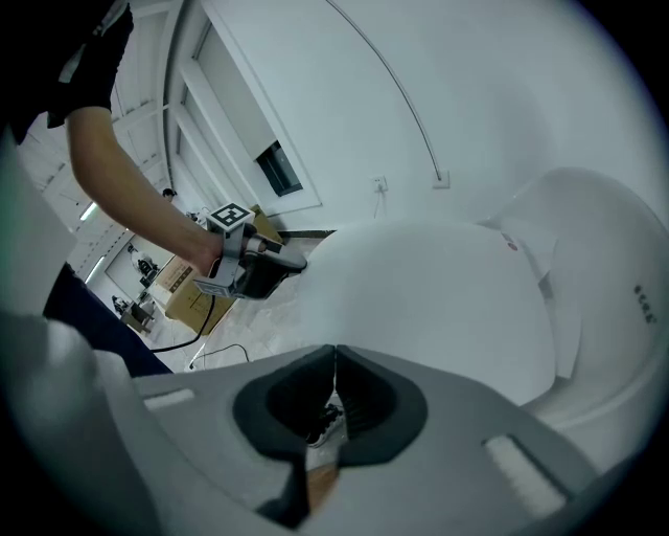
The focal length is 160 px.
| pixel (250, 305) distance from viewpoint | 124.5cm. |
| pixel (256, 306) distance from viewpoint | 119.8cm. |
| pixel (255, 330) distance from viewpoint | 100.5cm. |
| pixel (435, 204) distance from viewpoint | 76.0cm. |
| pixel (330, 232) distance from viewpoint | 142.2cm. |
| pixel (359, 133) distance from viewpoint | 69.6cm. |
